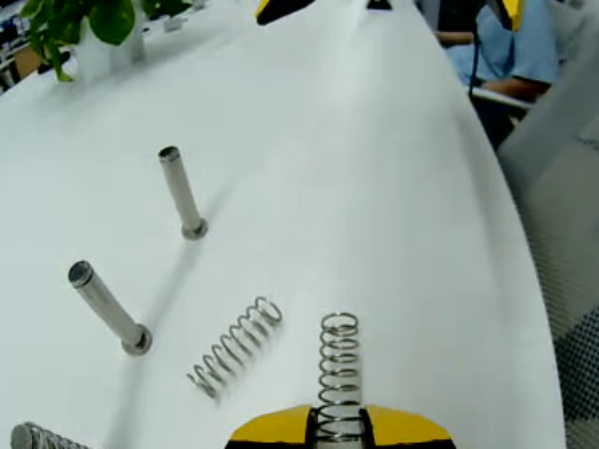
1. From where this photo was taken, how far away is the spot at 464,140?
277 millimeters, roughly.
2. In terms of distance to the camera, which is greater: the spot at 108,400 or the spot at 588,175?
The spot at 588,175 is further.
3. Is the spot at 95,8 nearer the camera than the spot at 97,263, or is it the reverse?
The spot at 97,263 is the nearer one.
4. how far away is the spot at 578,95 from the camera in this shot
The depth is 186 millimeters.
